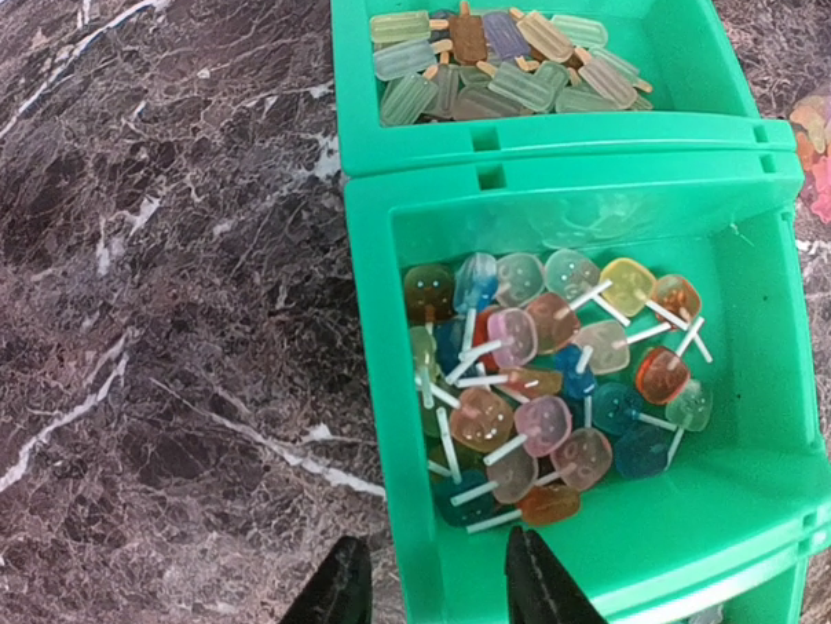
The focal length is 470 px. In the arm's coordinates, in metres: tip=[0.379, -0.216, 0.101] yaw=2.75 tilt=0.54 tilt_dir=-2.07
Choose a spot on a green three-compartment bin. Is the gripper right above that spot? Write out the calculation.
Green three-compartment bin: at (685, 192)
Spot straight below the gripper: (437, 540)
Error right in the picture ~ 0.074 m
Error up in the picture ~ 0.088 m
Picture right, in the arm's axes = (cos(yaw), sin(yaw)) = (cos(2.75), sin(2.75)) = (-0.924, 0.382)
Picture up, in the arm's axes = (-sin(yaw), cos(yaw)) = (-0.382, -0.924)
Move = error right * picture right + error up * picture up = 0.074 * (-0.924, 0.382) + 0.088 * (-0.382, -0.924) = (-0.102, -0.053) m
Target = tip + move = (0.379, -0.216) + (-0.102, -0.053) = (0.277, -0.269) m
Distance to move = sqrt((-0.102)**2 + (-0.053)**2) = 0.115 m
Lined up (within 0.02 m)? 0.115 >= 0.02, so no
